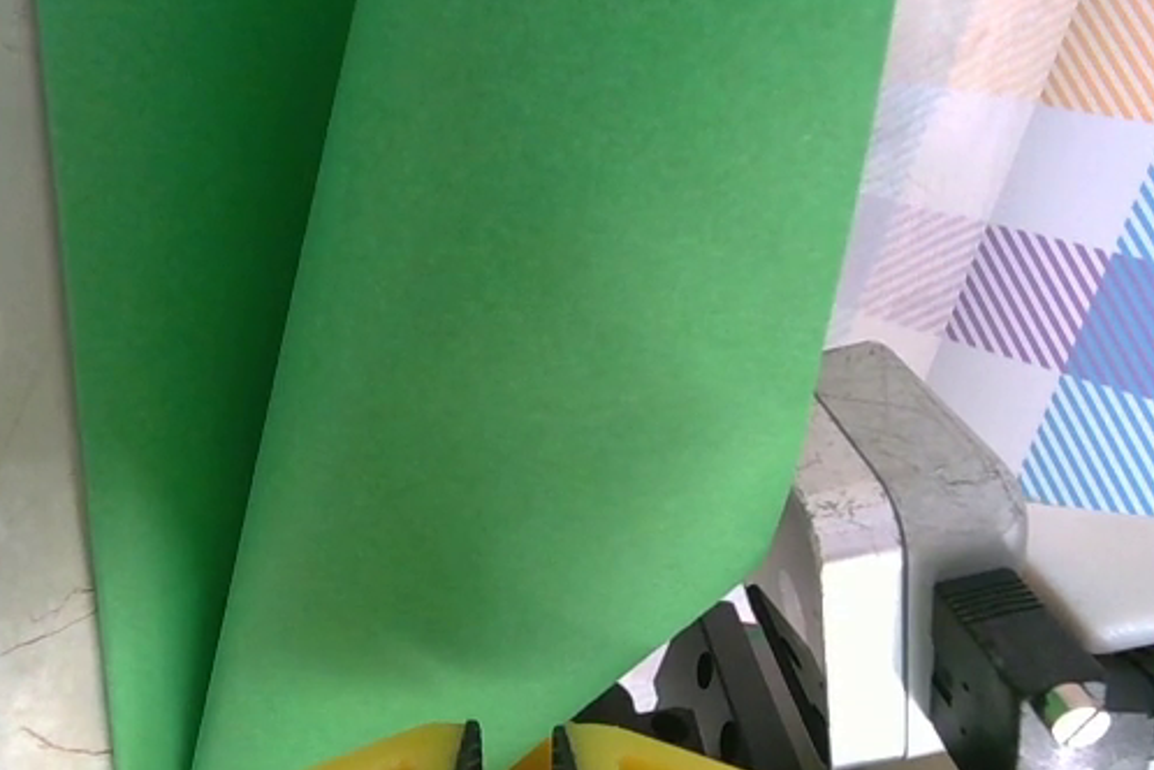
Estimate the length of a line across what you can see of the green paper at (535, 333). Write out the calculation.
Physical span ~ 4.6 cm
Endpoints: (298, 282), (810, 392)
Apparent span = sqrt((810 - 298)**2 + (392 - 282)**2) = 524 px
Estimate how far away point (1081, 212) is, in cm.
61.4
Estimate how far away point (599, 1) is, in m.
0.07
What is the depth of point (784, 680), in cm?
15.7
